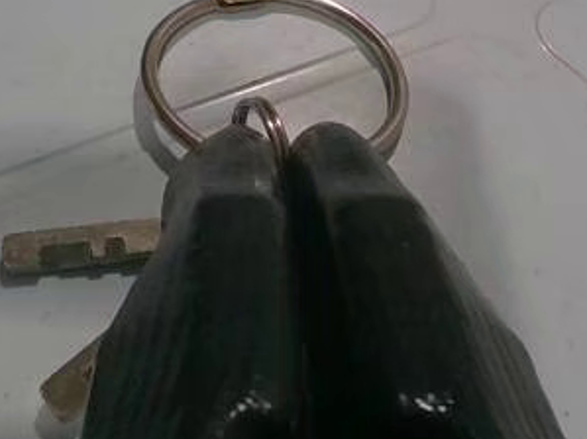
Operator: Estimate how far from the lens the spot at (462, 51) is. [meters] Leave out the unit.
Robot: 0.136
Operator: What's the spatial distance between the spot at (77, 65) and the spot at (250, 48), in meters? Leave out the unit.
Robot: 0.028
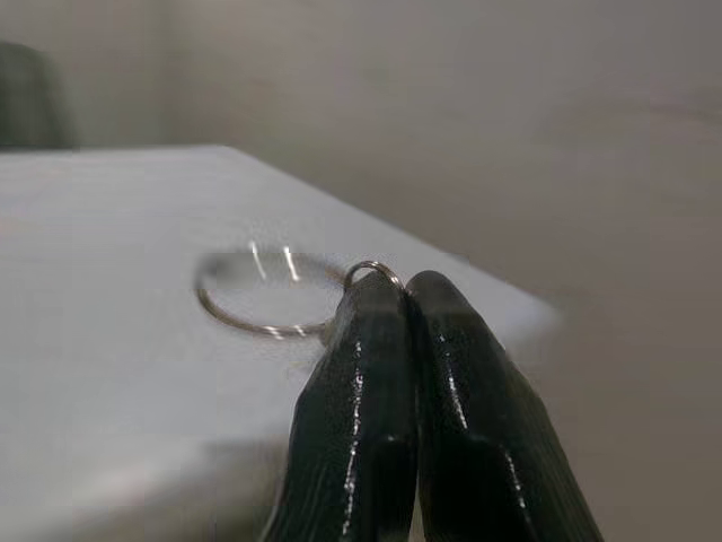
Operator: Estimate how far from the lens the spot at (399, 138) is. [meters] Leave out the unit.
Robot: 0.773
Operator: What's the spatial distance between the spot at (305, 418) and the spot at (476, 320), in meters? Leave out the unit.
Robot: 0.030
